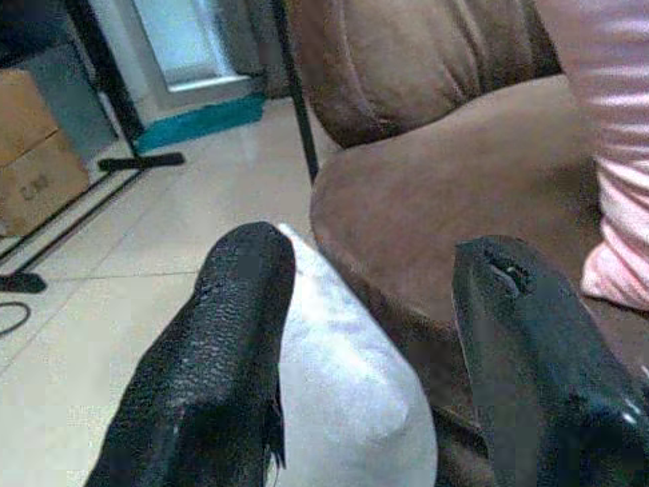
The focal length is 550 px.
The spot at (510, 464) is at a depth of 73 mm.
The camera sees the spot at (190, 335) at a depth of 66 mm.
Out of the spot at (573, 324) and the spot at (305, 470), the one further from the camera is the spot at (305, 470).
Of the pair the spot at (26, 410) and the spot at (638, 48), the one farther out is the spot at (26, 410).
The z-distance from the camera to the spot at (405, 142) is 621 mm.
